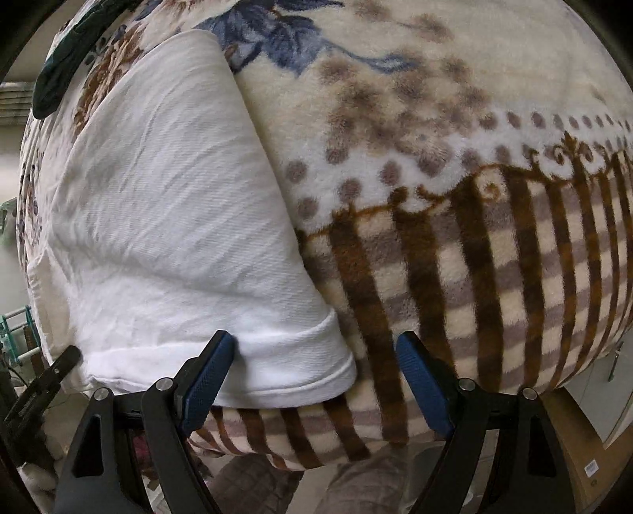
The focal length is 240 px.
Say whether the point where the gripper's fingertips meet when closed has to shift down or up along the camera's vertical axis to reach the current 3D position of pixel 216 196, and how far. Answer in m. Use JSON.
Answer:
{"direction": "up", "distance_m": 0.066}

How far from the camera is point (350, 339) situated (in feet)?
0.388

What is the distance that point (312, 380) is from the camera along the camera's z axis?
10.2 cm

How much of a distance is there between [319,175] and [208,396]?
11.1cm

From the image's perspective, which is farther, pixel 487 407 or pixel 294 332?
pixel 294 332

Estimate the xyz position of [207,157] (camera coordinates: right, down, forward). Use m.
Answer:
(-0.046, -0.047, 0.089)

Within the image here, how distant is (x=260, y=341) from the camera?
10.4 centimetres

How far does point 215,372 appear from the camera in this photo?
94mm

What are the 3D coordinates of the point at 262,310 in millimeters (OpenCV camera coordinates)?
(-22, 19, 103)

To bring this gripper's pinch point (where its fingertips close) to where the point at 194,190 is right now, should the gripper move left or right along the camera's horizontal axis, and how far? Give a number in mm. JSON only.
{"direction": "left", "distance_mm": 52}

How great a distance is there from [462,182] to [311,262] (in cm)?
8.2

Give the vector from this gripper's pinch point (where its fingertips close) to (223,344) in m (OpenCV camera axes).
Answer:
(-0.043, -0.001, -0.025)

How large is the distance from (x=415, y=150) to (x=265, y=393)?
136 mm

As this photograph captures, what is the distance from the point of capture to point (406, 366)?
9.9 centimetres

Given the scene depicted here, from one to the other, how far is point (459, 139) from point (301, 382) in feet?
0.445

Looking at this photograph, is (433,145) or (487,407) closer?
(487,407)

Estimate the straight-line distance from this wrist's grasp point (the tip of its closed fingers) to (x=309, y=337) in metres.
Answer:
0.030

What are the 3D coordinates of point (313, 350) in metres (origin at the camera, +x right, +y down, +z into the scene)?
(-0.001, 0.036, 0.102)

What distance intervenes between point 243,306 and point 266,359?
27 millimetres

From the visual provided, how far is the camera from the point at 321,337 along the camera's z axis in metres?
0.102

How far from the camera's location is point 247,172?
96mm

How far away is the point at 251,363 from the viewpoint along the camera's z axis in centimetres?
10.8

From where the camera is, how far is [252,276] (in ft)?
0.318

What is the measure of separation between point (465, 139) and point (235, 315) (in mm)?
138

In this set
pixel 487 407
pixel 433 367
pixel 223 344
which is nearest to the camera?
pixel 487 407

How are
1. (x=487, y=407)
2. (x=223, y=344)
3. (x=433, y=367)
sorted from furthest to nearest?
(x=223, y=344)
(x=433, y=367)
(x=487, y=407)

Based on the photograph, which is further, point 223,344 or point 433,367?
point 223,344
